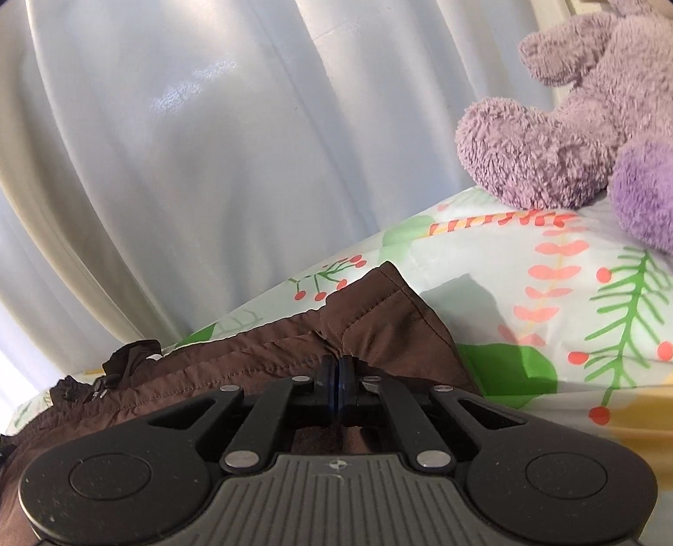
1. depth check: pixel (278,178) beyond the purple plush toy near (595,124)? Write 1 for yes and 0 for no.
1
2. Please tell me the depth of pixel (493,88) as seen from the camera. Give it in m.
0.333 meters
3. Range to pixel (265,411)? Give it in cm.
7.4 centimeters
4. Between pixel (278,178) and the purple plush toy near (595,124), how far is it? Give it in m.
0.345 meters
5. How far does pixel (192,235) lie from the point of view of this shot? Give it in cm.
39.5 centimeters
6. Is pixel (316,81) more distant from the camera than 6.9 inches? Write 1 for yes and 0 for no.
1
